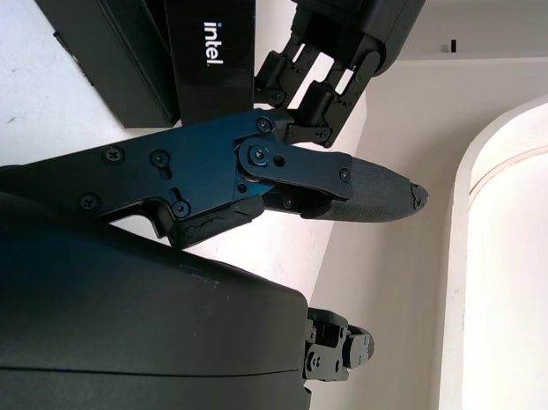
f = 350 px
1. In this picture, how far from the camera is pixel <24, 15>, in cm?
Roughly 16.0 centimetres
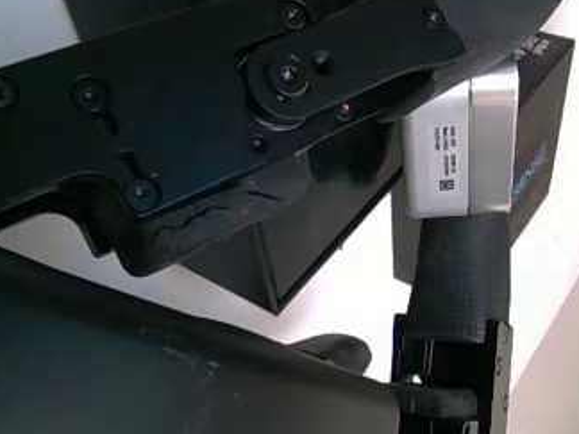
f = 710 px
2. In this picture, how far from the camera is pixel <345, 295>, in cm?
Roughly 28.7 centimetres
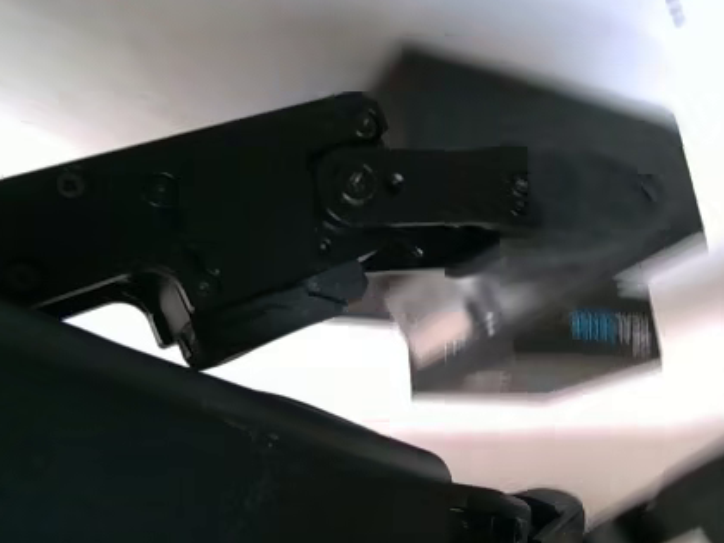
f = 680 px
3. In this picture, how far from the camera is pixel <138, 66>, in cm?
Roughly 16.2 centimetres
